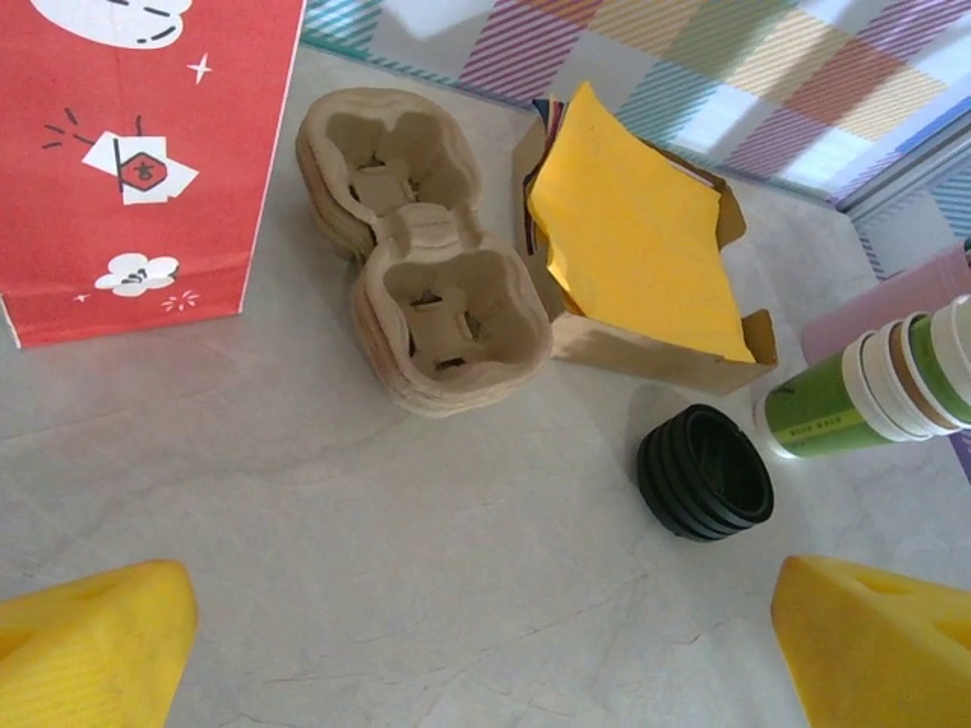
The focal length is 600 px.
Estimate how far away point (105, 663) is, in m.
0.073
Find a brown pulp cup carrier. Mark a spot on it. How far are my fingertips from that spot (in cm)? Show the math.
Where the fingertips would meet: at (481, 591), depth ≈ 9.3 cm
Brown pulp cup carrier: at (449, 317), depth ≈ 38.5 cm
Ahead = object depth − fingertip depth = 38.5 − 9.3 = 29.2 cm
Right of the fingertips ≈ -1.8 cm
Down from the fingertips ≈ -6.6 cm
Distance = √(ahead² + right² + down²) = √(29.2² + (-1.8)² + (-6.6)²) = 30.0 cm
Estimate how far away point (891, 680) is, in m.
0.069
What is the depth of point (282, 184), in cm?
41.3
